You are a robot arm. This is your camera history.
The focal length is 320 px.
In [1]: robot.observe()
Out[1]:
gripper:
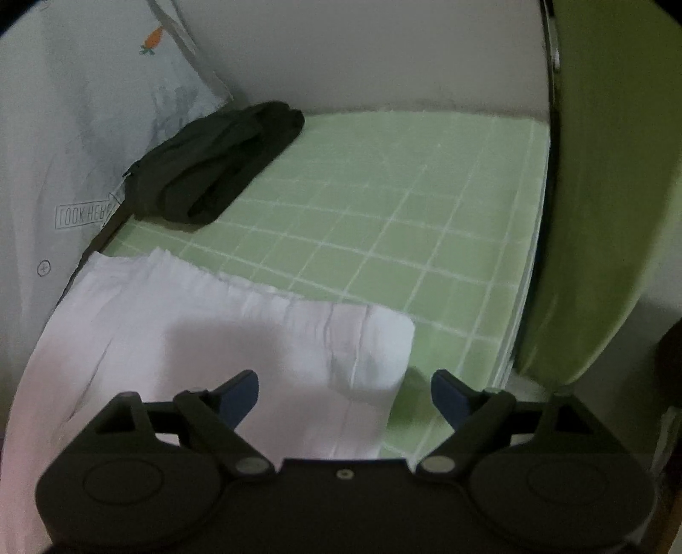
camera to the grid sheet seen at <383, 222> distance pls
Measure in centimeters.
about 24.3cm
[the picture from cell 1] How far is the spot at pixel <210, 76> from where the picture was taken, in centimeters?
about 43.9cm
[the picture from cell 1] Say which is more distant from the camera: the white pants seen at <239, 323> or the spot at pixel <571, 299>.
the spot at pixel <571, 299>
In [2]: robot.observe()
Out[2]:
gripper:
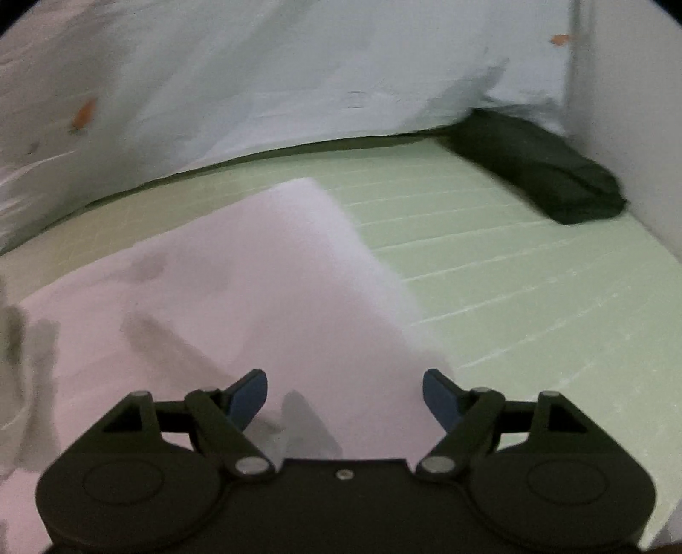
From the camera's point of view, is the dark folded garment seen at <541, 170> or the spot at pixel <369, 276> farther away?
the dark folded garment seen at <541, 170>
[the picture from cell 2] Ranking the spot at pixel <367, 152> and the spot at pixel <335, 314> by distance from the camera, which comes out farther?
the spot at pixel <367, 152>
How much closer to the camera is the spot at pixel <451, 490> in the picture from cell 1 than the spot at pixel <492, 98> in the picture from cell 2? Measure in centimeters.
40.7cm
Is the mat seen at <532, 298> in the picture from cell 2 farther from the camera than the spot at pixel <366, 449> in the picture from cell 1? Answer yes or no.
yes
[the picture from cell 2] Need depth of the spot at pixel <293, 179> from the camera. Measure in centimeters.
about 41.0cm
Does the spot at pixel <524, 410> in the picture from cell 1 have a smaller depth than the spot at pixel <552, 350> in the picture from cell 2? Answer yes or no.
yes
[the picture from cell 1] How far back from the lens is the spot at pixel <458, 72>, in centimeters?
about 26.5cm
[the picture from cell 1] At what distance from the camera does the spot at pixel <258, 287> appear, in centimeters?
about 24.9cm
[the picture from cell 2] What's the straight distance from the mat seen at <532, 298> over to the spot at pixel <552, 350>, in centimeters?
about 5.8cm
